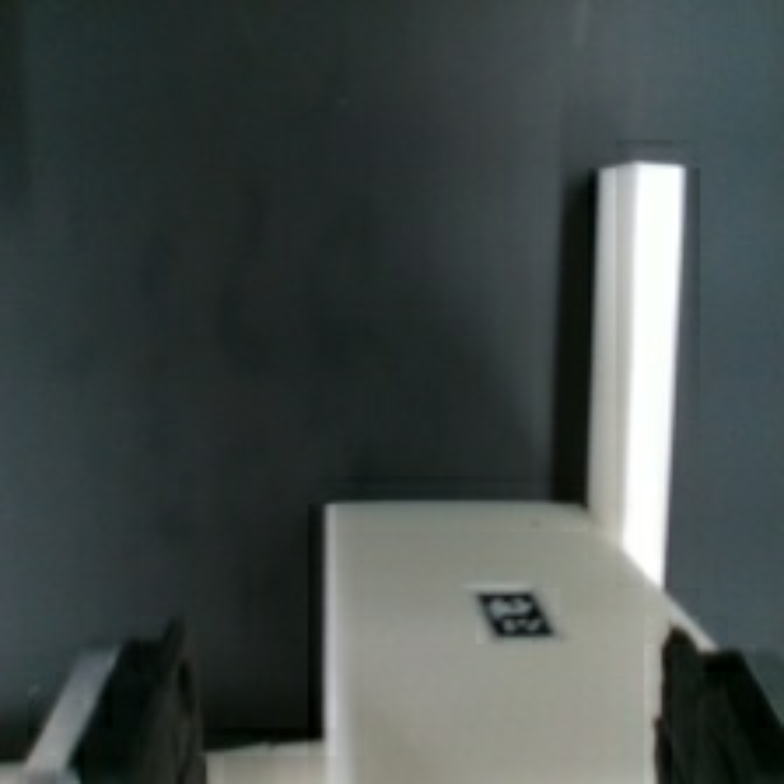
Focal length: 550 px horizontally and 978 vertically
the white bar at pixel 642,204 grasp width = 3 centimetres
